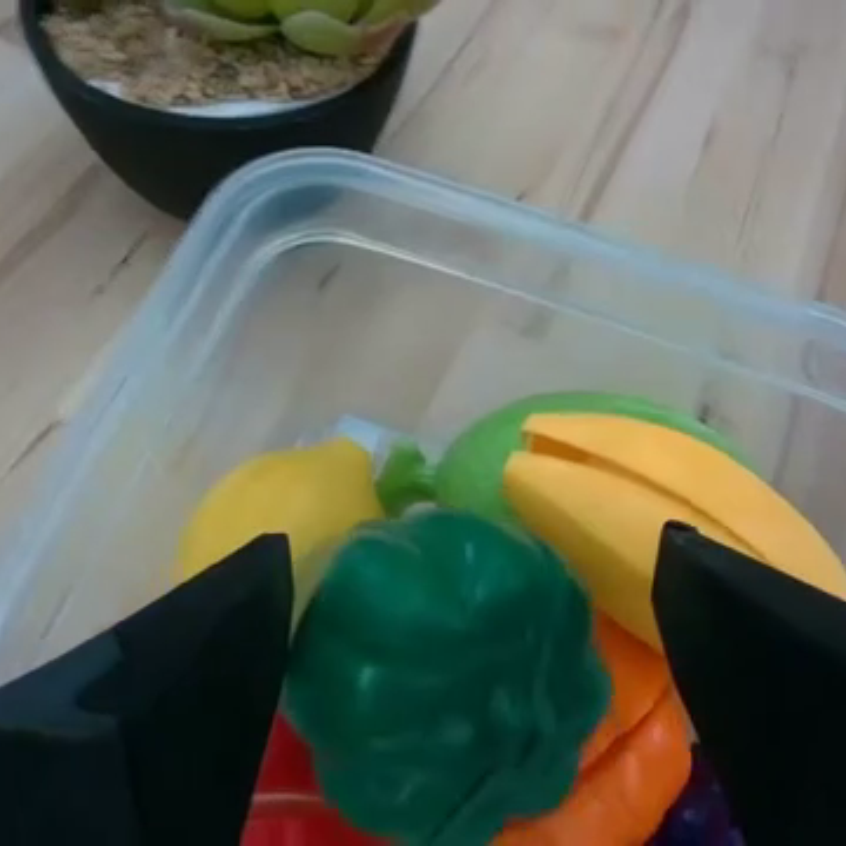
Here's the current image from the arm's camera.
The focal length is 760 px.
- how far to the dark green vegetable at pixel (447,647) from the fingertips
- about 15 mm
